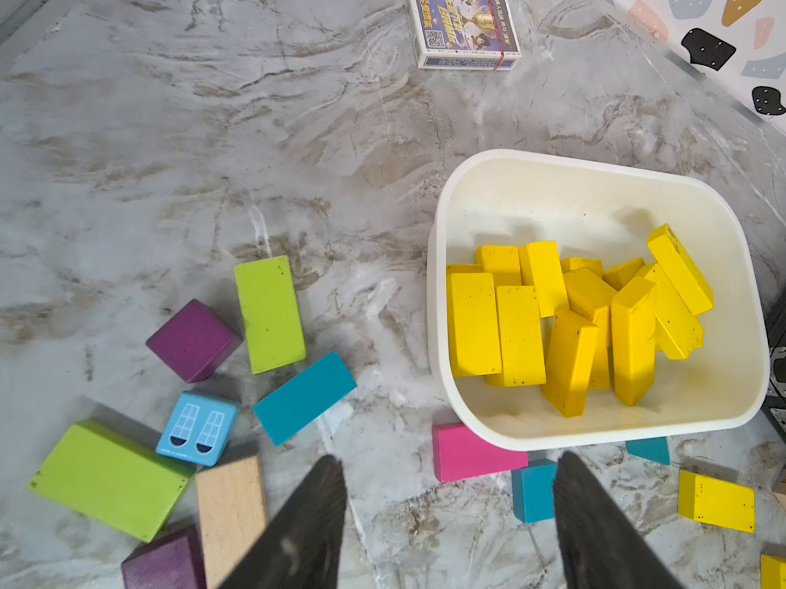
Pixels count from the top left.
The position of the pink block at pixel (467, 456), relative to the yellow bar at pixel (519, 320) in the camera's left/right, up/down and forward/back directions, is 3.3 cm to the left, 7.7 cm down and 0.8 cm back.
The gripper backs away from the white bin at pixel (515, 196) by moving to the left.
The answer for where the white bin at pixel (515, 196) is vertically in the image relative to the yellow bar is up.
